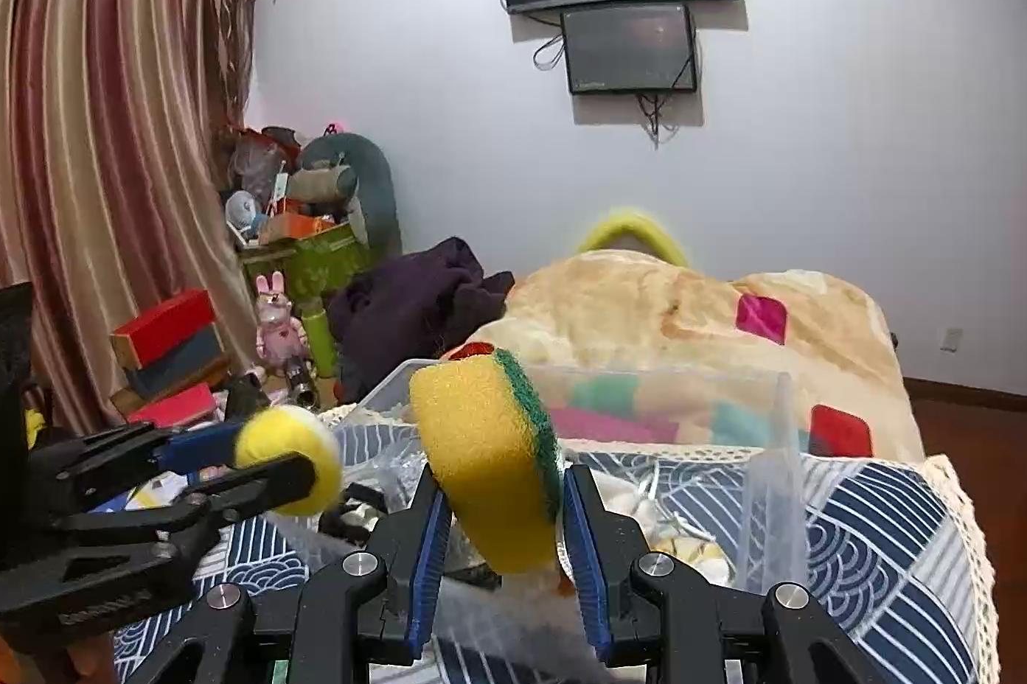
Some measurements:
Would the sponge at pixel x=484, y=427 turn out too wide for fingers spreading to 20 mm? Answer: yes
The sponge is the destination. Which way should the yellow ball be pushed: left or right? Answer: right
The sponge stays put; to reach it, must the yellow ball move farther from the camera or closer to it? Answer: closer
